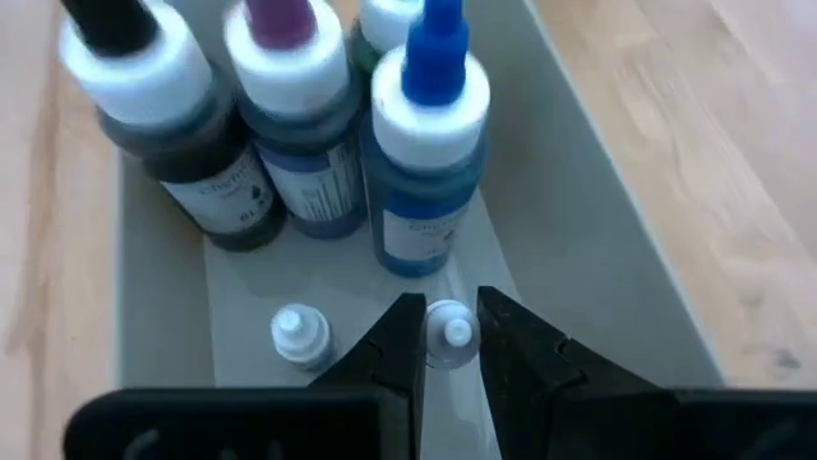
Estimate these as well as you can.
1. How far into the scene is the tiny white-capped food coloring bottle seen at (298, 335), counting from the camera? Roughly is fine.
about 0.13 metres
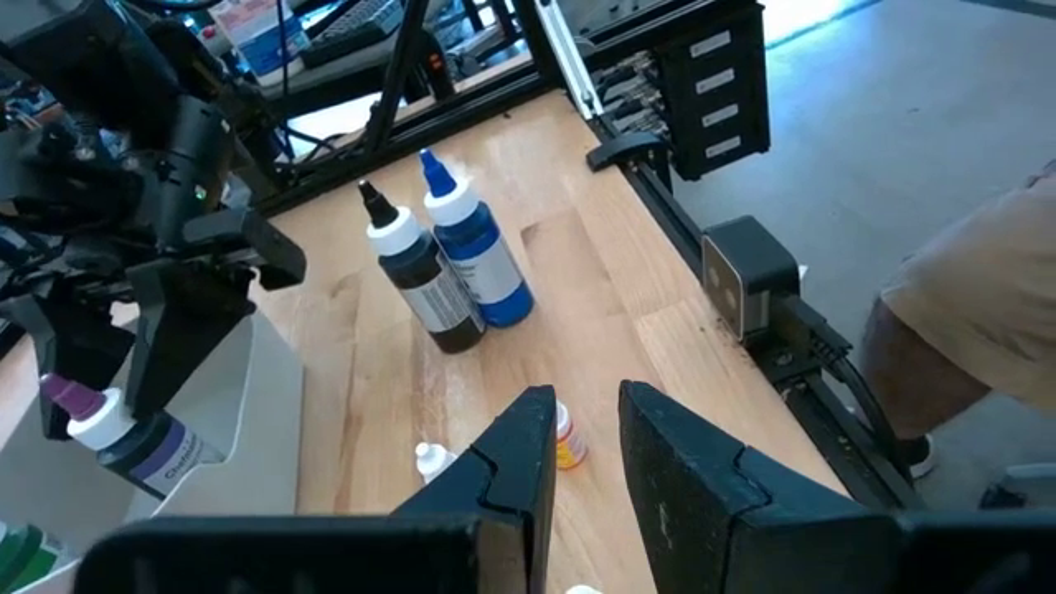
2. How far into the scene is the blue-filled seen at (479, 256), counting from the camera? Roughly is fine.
about 0.31 metres
